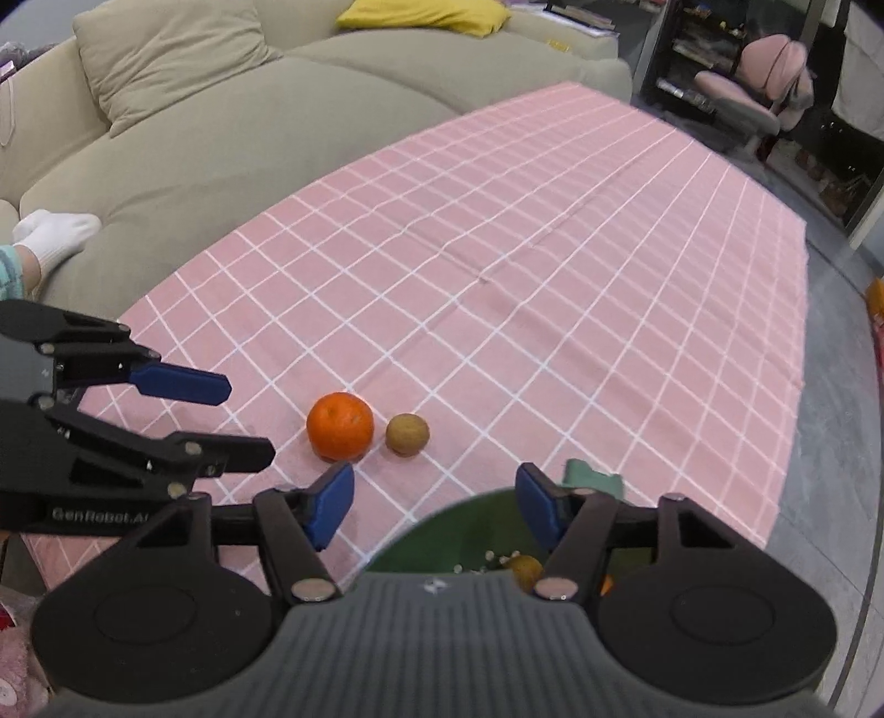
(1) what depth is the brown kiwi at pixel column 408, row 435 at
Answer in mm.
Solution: Roughly 255 millimeters.
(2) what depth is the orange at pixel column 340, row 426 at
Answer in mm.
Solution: Roughly 241 millimeters.
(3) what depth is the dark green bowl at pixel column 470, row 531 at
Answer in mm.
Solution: Roughly 188 millimeters.
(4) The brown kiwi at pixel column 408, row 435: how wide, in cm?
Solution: Roughly 2.7 centimeters.
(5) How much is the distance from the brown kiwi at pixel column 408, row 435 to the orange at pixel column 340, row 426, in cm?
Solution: Roughly 4.2 centimeters.
